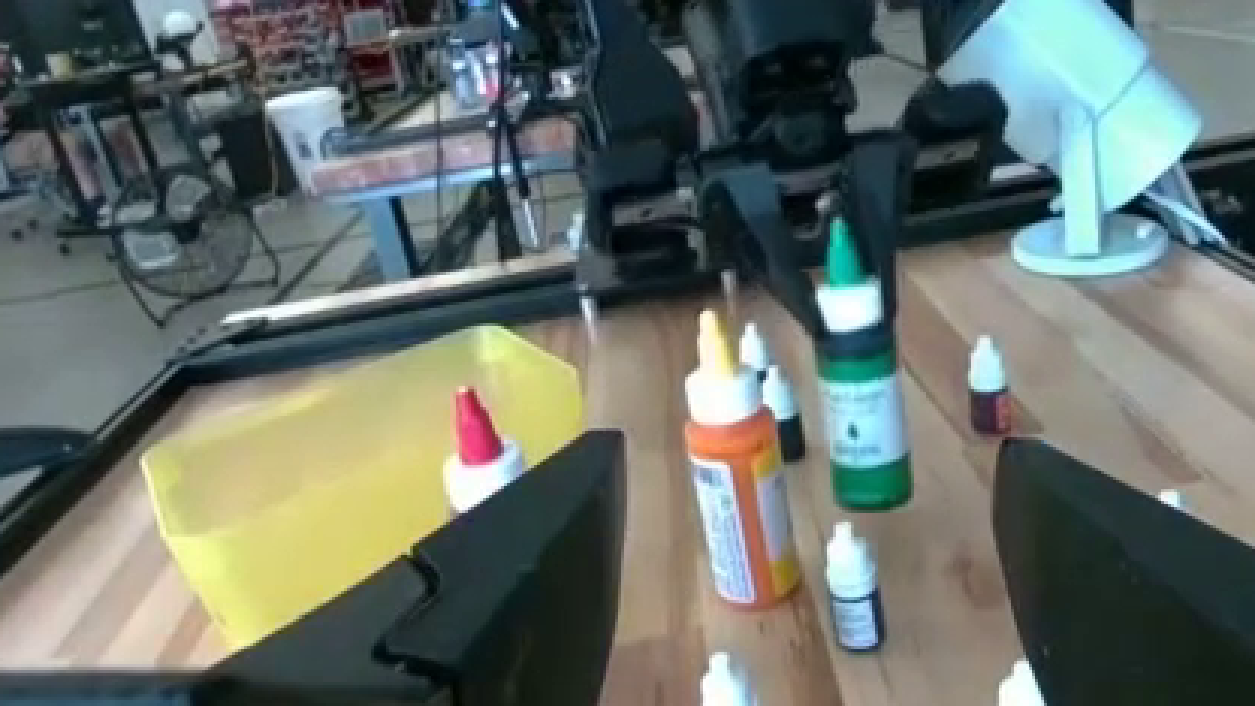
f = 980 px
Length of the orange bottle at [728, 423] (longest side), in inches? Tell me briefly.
The estimated length of the orange bottle at [728, 423] is 4.7 inches.

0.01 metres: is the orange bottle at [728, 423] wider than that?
Yep

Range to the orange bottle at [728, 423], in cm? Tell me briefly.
The orange bottle at [728, 423] has a depth from the camera of 36.3 centimetres.

